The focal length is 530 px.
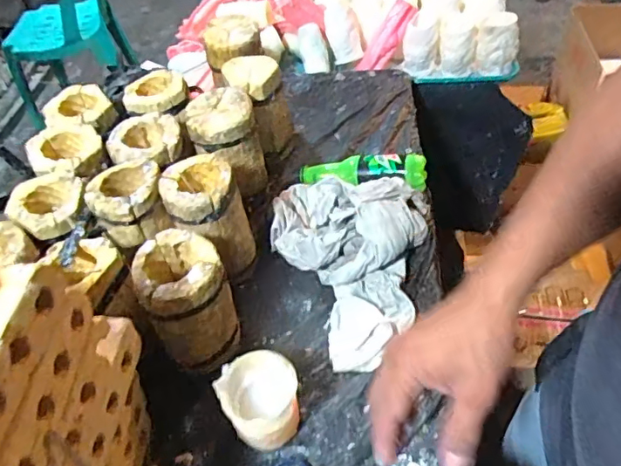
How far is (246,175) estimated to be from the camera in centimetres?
74.7

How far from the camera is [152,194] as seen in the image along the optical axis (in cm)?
60.4

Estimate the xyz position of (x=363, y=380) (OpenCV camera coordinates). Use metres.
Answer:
(0.060, 0.169, 0.602)

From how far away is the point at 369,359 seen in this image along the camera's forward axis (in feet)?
2.00

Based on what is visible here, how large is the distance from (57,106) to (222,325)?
40.3 cm

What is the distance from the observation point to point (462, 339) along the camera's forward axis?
0.39m

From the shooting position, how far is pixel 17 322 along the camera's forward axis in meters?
0.33

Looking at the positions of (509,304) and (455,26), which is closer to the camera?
(509,304)

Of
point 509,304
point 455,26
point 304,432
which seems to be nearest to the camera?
point 509,304

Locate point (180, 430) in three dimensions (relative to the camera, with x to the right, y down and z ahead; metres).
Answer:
(-0.144, 0.219, 0.587)

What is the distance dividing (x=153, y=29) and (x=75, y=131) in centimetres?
188.1

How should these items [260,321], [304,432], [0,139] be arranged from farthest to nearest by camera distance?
[0,139]
[260,321]
[304,432]

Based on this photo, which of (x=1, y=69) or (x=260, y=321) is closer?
(x=260, y=321)

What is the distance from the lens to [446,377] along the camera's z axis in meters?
0.39

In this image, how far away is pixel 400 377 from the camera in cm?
39.7

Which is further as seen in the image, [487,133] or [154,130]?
[487,133]

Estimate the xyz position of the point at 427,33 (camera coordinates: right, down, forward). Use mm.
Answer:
(214, -362, 957)

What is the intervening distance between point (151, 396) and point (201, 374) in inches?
2.33

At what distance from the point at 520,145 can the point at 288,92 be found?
1.536 feet

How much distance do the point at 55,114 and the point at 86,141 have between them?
0.225ft

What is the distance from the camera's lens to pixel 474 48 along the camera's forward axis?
95.6 centimetres

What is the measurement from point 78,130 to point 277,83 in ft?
0.90

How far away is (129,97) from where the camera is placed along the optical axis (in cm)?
72.9
